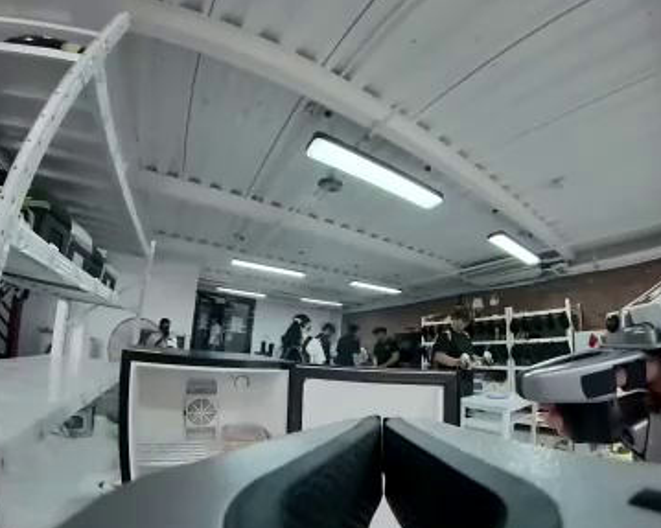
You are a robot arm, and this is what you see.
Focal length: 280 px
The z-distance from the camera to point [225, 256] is 4.87 m.
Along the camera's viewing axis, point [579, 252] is 3.20 m out.
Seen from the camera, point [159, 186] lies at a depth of 2.80 m.
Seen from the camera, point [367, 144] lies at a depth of 2.18 m.
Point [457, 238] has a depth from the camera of 3.58 m.
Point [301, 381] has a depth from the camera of 0.66 m.
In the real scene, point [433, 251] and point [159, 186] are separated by 3.76 m, point to point.
